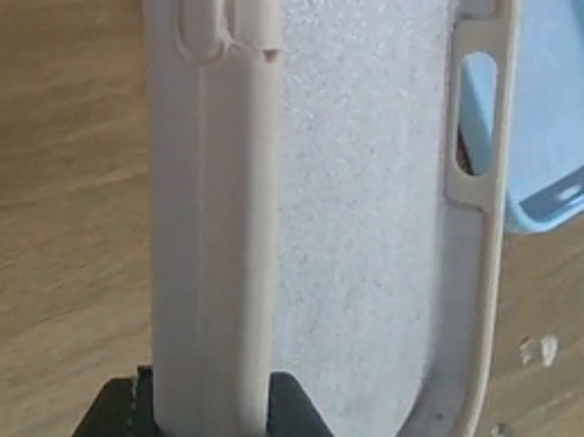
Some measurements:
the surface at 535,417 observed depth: 0.29 metres
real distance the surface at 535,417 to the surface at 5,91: 0.19 metres
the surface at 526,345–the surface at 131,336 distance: 0.14 metres
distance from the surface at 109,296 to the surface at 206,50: 0.14 metres
